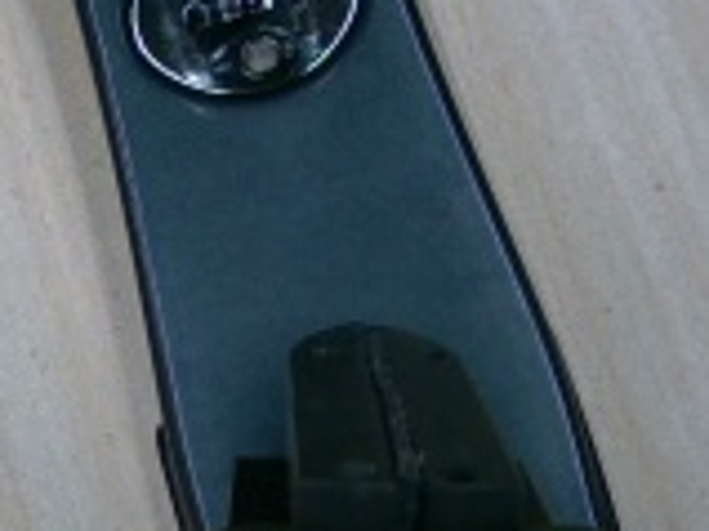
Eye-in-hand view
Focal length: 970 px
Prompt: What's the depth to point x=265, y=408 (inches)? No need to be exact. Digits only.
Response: 4

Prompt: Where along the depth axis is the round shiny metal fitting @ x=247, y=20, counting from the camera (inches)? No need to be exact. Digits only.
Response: 5

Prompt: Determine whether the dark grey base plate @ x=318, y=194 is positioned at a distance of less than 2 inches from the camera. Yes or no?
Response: no

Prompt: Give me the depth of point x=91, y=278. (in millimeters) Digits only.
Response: 128

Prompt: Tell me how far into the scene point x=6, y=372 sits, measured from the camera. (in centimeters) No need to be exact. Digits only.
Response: 13

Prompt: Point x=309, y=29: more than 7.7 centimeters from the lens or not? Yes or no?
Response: yes

